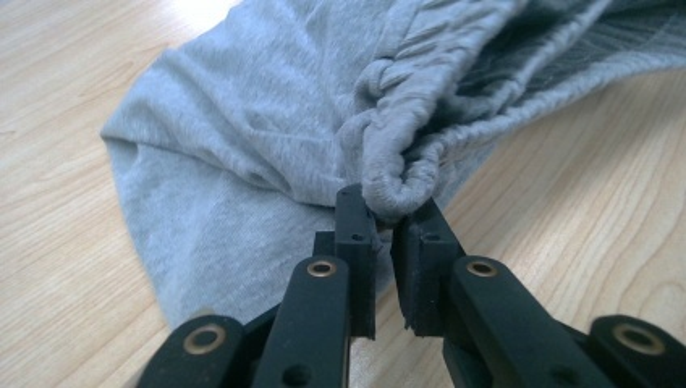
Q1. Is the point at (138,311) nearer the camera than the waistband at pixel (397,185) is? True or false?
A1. False

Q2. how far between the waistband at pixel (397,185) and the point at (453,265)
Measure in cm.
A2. 2.5 cm

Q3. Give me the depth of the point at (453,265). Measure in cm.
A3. 7.1 cm

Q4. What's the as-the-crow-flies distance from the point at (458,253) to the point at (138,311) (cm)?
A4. 11.7 cm

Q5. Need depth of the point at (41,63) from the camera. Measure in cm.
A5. 23.1 cm

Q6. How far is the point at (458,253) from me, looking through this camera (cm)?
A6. 7.5 cm

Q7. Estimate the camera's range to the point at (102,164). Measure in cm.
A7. 17.2 cm

